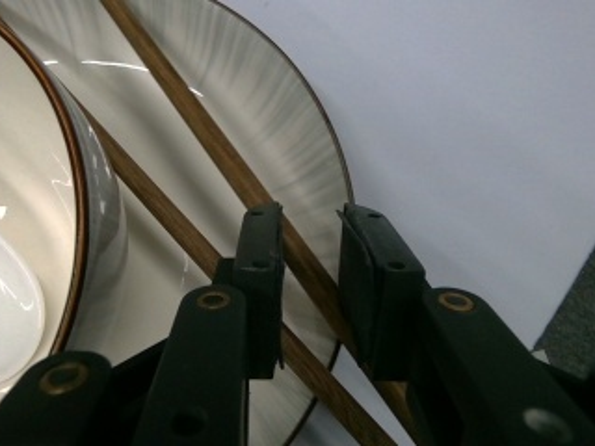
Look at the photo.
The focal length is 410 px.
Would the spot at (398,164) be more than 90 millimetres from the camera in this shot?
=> yep
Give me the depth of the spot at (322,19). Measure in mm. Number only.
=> 163
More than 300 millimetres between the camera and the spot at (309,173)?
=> nope
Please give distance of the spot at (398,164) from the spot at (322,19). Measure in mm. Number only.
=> 67
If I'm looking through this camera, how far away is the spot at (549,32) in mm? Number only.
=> 168
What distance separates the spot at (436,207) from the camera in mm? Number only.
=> 153
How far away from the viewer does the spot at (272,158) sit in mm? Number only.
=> 128
